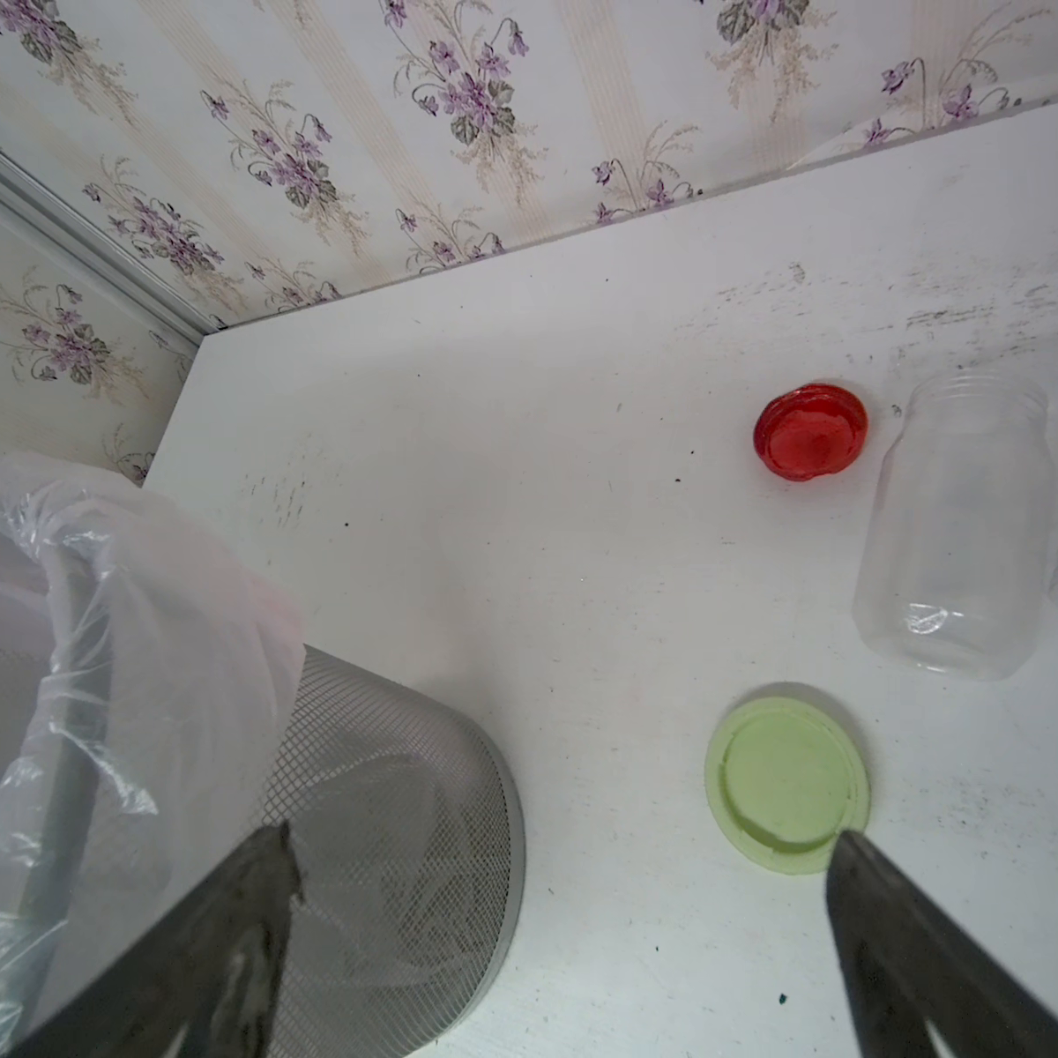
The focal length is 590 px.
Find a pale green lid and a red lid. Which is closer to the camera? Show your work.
Pale green lid: pixel (786, 769), depth ≈ 31.1 cm
Red lid: pixel (808, 431), depth ≈ 37.8 cm
Depths: 31.1 < 37.8
Closer to the camera: pale green lid
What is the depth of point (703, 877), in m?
0.31
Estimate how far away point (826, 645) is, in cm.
33.2
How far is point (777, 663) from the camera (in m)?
0.34
